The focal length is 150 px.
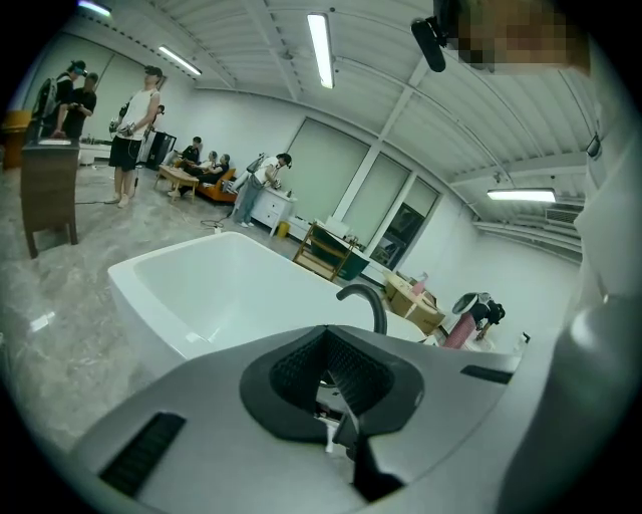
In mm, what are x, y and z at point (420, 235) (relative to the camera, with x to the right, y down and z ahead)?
(2050, -422, 2858)

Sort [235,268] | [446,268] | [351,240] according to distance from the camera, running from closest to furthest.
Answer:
1. [235,268]
2. [351,240]
3. [446,268]

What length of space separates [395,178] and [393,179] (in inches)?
2.00

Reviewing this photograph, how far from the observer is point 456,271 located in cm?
296.0

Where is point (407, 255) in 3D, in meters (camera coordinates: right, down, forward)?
(1.810, 0.000, 3.005)

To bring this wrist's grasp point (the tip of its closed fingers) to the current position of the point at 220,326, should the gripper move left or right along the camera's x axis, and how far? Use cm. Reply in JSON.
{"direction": "left", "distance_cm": 56.9}

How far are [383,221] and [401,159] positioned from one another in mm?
1352

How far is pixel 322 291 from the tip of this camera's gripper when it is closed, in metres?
0.816

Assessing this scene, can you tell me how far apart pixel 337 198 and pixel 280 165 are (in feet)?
4.202

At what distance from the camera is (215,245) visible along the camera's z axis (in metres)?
0.692

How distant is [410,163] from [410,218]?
116.0 centimetres

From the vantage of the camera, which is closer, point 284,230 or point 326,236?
point 326,236

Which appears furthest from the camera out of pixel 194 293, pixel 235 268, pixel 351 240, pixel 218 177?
pixel 218 177

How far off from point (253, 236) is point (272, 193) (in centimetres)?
83.6

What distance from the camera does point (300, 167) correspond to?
287.1 cm

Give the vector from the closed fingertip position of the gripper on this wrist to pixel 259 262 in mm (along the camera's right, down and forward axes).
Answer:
(-397, -10, 772)

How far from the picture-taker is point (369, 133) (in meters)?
2.486

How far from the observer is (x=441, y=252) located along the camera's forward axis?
289.1cm

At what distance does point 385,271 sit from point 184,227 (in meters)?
2.340

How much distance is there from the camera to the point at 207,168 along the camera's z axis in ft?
8.275

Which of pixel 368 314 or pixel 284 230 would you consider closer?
pixel 368 314

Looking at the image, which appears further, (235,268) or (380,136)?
(380,136)

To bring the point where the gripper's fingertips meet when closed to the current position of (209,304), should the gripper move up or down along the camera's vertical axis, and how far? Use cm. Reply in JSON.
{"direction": "down", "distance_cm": 20.3}

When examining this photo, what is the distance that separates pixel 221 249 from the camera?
2.436ft

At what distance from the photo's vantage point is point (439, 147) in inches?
72.07

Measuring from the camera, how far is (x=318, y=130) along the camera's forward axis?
8.618 feet

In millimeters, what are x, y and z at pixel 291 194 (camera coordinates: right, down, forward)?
(-669, -1292, 3030)
